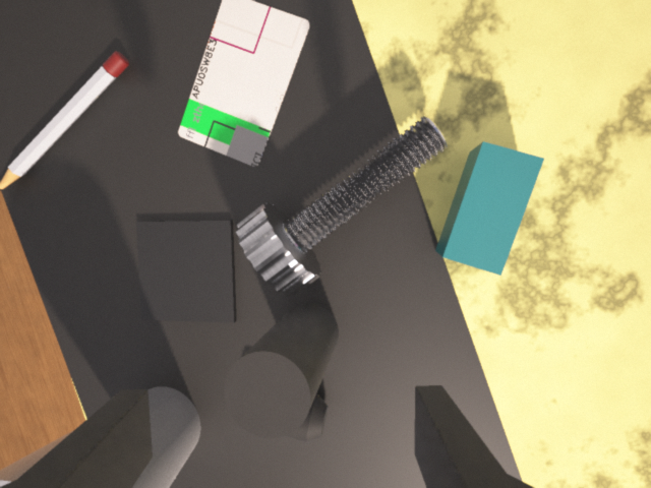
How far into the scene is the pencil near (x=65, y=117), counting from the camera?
9.3 in

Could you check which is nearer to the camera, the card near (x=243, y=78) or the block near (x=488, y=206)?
the block

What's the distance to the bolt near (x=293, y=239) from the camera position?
7.6 in

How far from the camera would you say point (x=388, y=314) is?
8.7 in

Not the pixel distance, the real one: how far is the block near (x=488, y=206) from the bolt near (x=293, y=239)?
3.7 in

